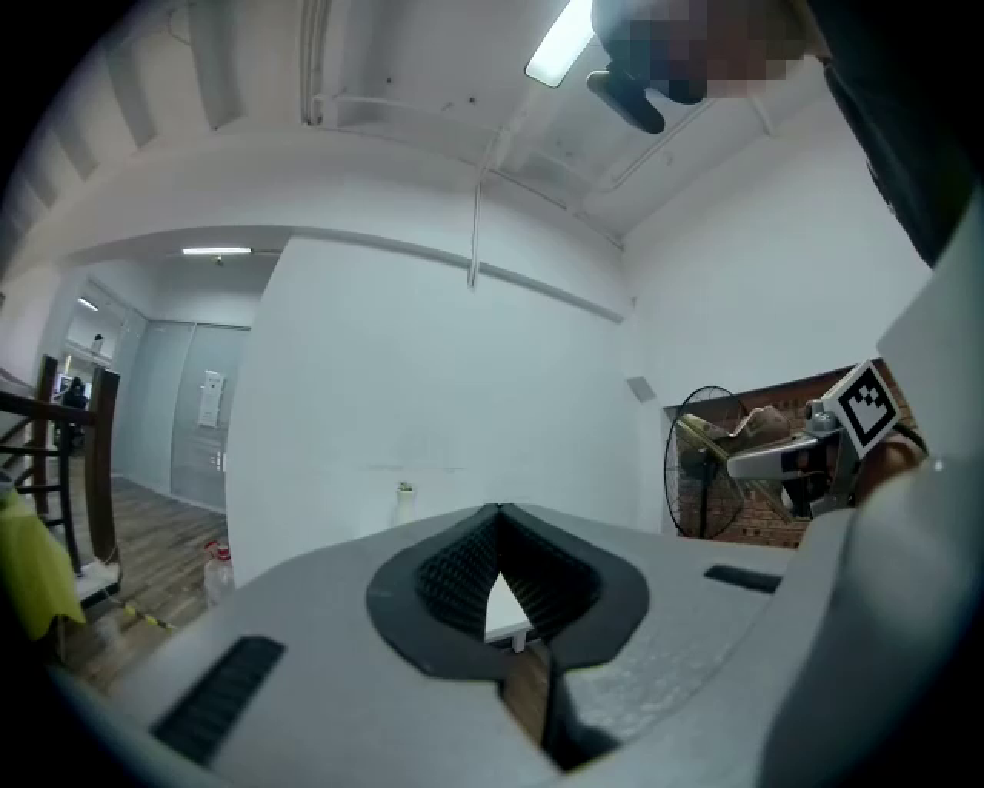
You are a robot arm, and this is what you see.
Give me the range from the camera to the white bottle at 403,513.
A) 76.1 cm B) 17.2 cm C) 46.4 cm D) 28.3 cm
A
